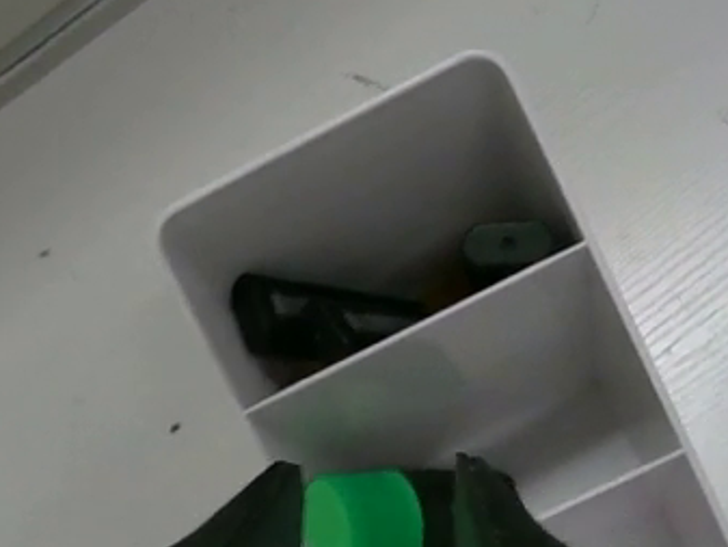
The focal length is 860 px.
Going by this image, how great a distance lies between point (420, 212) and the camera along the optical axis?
246 mm

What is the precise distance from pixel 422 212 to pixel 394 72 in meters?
0.148

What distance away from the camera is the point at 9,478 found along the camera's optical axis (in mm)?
355

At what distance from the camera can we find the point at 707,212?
0.313 meters

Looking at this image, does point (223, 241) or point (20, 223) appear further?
point (20, 223)

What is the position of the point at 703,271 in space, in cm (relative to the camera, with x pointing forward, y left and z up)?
(30.5, -12.3, 0.1)

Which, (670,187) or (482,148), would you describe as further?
(670,187)

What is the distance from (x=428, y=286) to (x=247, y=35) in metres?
0.185

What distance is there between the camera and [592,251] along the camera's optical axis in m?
0.200

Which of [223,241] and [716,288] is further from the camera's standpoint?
[716,288]

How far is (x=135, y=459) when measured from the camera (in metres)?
0.341

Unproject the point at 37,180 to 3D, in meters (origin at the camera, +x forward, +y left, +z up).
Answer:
(0.413, 0.152, 0.043)

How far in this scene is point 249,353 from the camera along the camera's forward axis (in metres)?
0.237

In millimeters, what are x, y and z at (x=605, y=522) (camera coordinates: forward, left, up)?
(226, -67, -68)

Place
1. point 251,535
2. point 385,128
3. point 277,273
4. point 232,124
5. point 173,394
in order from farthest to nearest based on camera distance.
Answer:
1. point 232,124
2. point 173,394
3. point 277,273
4. point 385,128
5. point 251,535

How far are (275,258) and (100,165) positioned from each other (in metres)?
0.196

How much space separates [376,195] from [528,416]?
10.5 cm

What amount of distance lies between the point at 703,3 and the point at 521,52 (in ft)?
0.243

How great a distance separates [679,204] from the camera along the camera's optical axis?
317mm

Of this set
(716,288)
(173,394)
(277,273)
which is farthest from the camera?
(173,394)

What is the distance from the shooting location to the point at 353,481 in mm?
210

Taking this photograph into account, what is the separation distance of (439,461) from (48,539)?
0.165m

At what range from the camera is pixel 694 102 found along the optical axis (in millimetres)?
332
